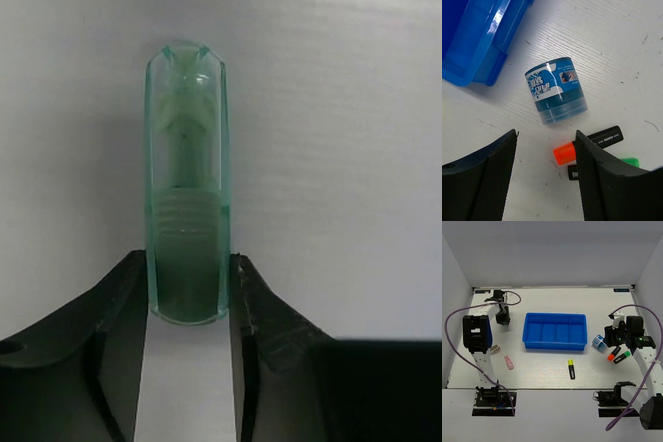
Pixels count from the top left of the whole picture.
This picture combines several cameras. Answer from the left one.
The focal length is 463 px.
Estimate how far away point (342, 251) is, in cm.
15.8
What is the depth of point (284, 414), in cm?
3.0
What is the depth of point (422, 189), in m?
0.146
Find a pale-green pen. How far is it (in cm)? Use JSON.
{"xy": [186, 219], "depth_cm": 13.6}
